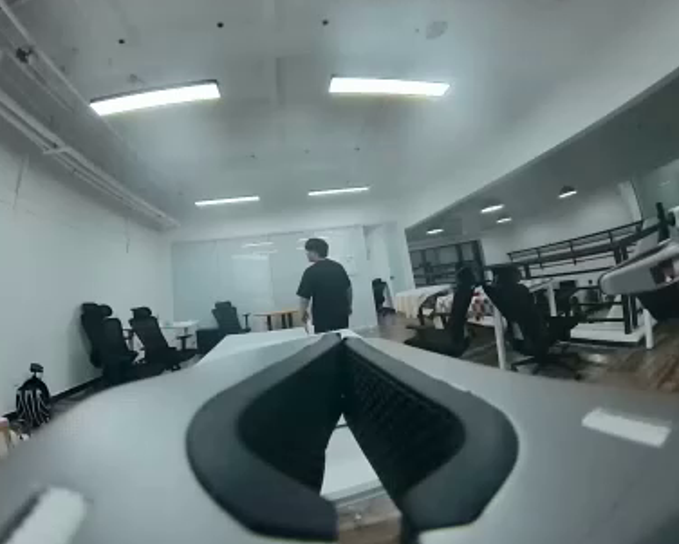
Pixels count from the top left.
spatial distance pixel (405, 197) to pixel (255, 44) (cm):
517
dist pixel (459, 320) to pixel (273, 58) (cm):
359
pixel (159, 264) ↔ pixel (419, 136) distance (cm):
636
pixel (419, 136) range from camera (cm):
498
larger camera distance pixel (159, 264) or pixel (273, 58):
pixel (159, 264)
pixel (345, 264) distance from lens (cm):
657
